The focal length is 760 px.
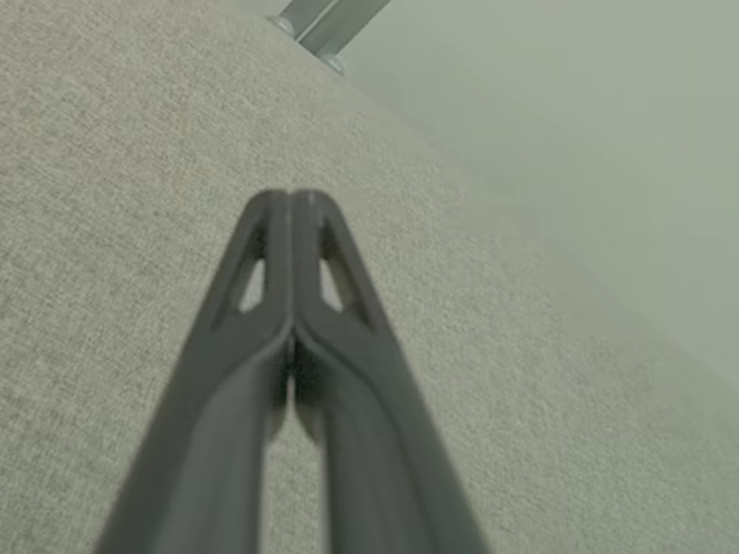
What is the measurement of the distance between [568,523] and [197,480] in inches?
11.42

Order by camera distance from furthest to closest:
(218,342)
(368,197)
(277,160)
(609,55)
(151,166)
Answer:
(609,55) → (368,197) → (277,160) → (151,166) → (218,342)

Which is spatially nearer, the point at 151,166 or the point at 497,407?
the point at 151,166

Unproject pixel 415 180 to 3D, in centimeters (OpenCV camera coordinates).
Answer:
(2.5, -5.4, 42.0)

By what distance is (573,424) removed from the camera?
0.38 m

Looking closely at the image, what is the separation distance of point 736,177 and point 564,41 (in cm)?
27.9

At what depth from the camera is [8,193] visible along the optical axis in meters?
0.21

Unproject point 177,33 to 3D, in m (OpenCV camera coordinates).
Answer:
(-0.087, -0.112, 0.329)

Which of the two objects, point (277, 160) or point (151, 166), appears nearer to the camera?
point (151, 166)

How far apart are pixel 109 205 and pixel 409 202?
0.619 ft

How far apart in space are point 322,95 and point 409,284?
0.12m

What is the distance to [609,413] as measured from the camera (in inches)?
16.32

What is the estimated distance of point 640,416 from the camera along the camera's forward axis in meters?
0.44

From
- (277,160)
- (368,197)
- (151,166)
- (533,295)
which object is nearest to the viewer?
(151,166)

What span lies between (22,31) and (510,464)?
25.1 cm

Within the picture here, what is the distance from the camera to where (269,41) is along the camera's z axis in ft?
1.30

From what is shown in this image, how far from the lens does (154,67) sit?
299 mm

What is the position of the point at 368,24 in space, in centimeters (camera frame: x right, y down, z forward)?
(0.0, -26.2, 76.2)

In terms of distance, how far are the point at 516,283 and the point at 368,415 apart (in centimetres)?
36.6

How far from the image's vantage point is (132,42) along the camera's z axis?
29.8 cm

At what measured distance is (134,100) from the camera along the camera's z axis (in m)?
0.28

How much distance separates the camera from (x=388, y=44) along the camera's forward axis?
0.78 meters
